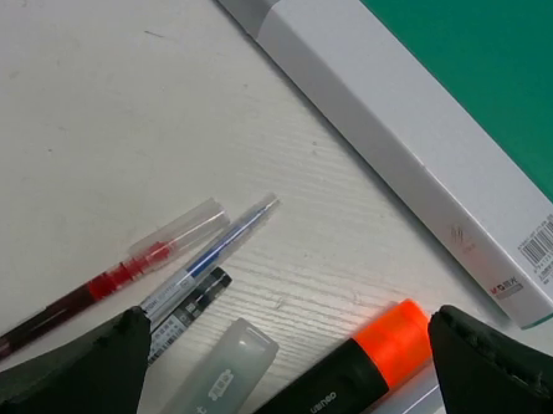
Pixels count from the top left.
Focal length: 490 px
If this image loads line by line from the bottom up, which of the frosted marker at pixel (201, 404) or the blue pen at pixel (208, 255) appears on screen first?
the frosted marker
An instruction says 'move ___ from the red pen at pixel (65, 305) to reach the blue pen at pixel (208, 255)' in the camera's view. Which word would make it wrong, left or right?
left
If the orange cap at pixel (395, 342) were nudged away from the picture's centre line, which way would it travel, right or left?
right
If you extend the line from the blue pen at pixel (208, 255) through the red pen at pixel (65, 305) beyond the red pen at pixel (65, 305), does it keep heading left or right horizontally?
left
